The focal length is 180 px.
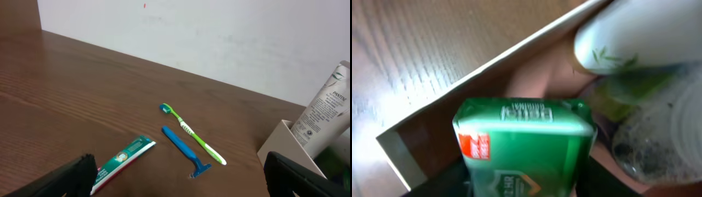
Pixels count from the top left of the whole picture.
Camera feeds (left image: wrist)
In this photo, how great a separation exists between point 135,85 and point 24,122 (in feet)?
0.79

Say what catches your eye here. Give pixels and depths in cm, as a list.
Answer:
- white Pantene tube (325,109): 25.2 cm

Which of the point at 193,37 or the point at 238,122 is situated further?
the point at 193,37

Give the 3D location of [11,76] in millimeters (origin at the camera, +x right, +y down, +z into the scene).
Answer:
(-350, -47, 373)

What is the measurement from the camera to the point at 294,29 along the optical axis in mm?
499

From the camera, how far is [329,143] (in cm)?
25.9

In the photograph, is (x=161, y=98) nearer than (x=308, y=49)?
Yes

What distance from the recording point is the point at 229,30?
52.9 centimetres

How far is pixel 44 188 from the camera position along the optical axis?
60 millimetres

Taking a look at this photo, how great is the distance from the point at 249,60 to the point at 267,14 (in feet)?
0.44

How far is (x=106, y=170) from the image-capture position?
0.23 m

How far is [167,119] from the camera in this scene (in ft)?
1.25

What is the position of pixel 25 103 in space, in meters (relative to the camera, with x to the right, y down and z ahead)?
(-0.276, 0.008, 0.320)

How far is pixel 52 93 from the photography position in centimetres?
36.1

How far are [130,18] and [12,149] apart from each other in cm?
45.6

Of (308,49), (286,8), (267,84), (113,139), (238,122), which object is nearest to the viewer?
(113,139)

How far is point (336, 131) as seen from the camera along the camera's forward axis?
243 millimetres

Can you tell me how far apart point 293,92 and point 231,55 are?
0.827ft
